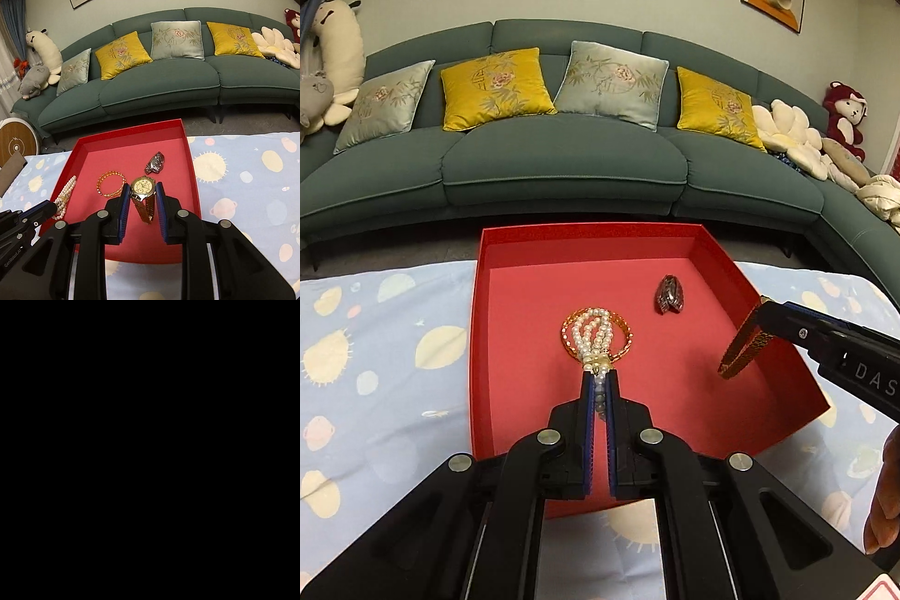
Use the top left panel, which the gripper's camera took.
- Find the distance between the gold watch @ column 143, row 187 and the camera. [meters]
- Around 0.122 meters.
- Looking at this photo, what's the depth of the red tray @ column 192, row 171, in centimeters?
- Approximately 18.6 centimeters.
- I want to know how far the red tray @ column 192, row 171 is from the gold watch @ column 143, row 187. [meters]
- My estimate is 0.091 meters.
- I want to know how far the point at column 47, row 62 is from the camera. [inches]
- About 44.5 inches from the camera.
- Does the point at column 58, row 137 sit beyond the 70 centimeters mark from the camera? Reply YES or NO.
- YES
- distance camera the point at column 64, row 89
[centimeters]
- It's 108.2 centimeters away.
